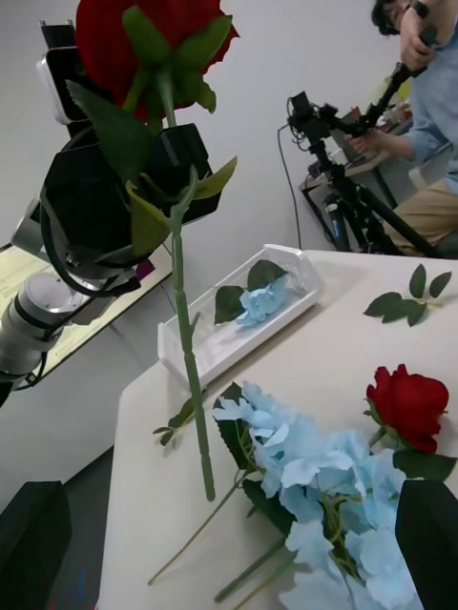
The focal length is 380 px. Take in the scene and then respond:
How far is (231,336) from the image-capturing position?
92.3cm

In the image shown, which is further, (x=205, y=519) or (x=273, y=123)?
(x=273, y=123)

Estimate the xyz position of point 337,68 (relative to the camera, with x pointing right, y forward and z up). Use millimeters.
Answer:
(734, 2408, 1549)

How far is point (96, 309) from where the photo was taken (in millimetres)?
428

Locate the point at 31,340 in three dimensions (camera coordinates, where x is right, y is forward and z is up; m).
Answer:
(-0.232, 0.449, -0.042)

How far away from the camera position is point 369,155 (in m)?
1.830

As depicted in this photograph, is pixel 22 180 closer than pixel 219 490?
No

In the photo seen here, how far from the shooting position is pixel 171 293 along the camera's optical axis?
2.495 metres

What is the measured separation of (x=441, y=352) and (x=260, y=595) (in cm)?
34.6

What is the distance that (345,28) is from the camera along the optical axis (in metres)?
2.369

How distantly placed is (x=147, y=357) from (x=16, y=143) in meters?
1.532

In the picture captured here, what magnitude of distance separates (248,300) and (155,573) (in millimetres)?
540

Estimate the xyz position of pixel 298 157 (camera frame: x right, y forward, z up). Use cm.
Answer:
(48.9, 246.9, 98.3)

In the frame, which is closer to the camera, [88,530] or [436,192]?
[436,192]

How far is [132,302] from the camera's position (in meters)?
2.204

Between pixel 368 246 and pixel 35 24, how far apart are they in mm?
2251

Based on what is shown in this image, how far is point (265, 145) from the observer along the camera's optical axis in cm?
242.5

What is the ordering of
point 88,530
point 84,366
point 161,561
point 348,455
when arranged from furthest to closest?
point 84,366 → point 88,530 → point 161,561 → point 348,455

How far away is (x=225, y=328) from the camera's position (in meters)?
0.997

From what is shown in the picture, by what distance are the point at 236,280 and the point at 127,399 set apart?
45.1 centimetres

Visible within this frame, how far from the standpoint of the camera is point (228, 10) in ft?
7.369

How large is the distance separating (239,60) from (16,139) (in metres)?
1.429

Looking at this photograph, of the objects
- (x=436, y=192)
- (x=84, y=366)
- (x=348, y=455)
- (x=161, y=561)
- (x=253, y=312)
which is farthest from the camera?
(x=84, y=366)
